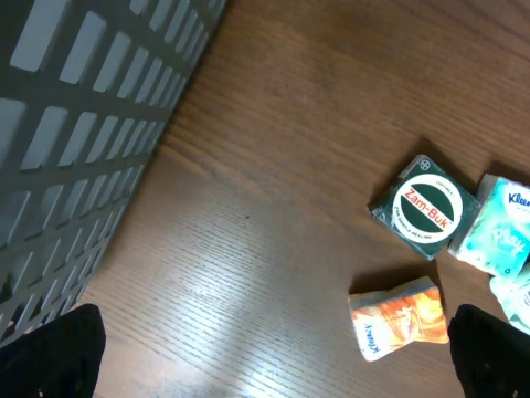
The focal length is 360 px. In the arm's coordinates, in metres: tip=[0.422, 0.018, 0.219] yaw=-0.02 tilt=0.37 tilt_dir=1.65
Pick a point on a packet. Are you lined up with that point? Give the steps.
Packet: pixel (396, 314)
Spot straight below the gripper: (281, 214)
Offset right in the image ≈ 0.096 m
Offset up in the image ≈ -0.075 m
Image right, in the arm's axes = (cos(yaw), sin(yaw)) = (cos(-0.02), sin(-0.02)) = (1.000, -0.020)
Image up, in the arm's axes = (-sin(yaw), cos(yaw)) = (0.020, 1.000)
Move = offset right · image right + offset up · image up = 0.096 · (1.000, -0.020) + (-0.075) · (0.020, 1.000) = (0.095, -0.077) m
Target = tip + move = (0.422, 0.018) + (0.095, -0.077) = (0.517, -0.059) m
Distance to move = √(0.095² + (-0.077)²) = 0.122 m
Lined up (within 0.02 m)? 0.122 ≥ 0.02, so no
